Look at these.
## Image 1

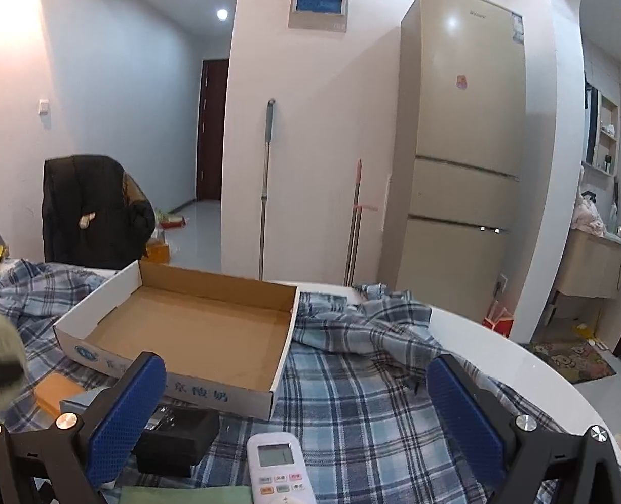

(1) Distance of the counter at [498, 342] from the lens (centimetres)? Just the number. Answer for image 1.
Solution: 37.8
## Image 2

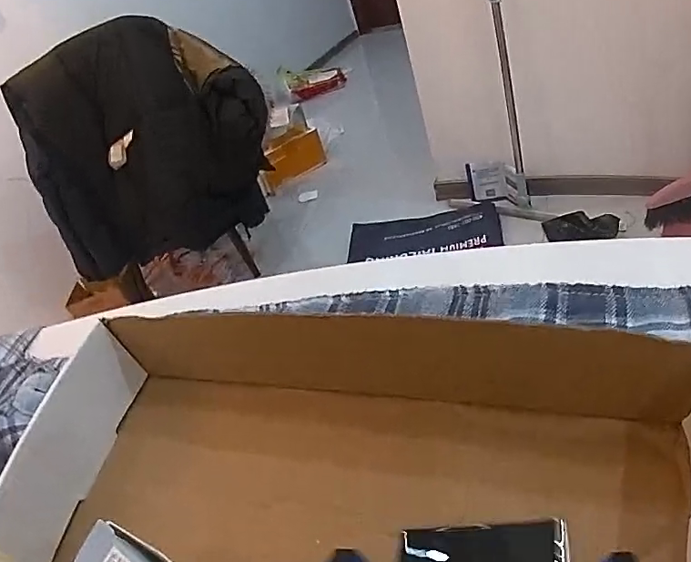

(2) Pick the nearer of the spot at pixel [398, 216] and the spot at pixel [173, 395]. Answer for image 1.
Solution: spot at pixel [173, 395]
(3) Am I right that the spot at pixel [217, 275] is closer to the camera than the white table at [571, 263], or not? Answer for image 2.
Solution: no
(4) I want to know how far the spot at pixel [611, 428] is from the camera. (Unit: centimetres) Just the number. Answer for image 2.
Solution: 15.4
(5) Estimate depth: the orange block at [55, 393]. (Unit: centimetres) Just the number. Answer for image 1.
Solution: 18.4
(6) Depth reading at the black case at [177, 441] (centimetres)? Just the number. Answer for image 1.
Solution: 15.1
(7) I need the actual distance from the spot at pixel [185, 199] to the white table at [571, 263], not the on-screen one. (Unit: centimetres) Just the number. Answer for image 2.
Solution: 123.0
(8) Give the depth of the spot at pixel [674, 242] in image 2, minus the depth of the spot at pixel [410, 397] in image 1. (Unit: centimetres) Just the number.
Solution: -4.3
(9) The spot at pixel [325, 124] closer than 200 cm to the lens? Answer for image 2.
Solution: no
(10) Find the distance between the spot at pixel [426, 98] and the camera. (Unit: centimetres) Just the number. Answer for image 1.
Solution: 107.1
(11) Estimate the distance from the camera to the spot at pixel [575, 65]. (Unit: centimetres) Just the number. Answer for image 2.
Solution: 128.8
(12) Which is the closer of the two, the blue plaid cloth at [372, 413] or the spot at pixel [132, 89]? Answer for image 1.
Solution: blue plaid cloth at [372, 413]
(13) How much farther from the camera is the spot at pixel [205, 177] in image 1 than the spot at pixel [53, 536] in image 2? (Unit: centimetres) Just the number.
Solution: 408.8
